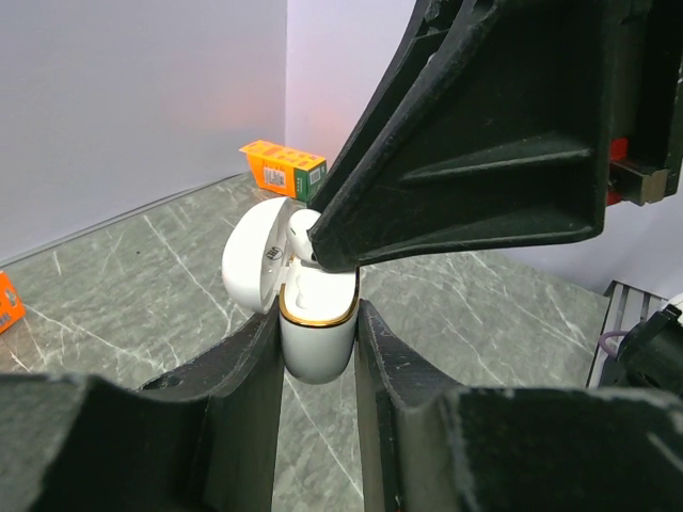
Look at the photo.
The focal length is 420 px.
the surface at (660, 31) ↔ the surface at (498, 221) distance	5 cm
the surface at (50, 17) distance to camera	54 cm
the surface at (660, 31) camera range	9 cm
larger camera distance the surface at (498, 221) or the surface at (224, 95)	the surface at (224, 95)
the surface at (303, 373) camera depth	12 cm
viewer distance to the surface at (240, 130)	86 cm
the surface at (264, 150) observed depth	83 cm
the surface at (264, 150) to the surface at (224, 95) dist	13 cm
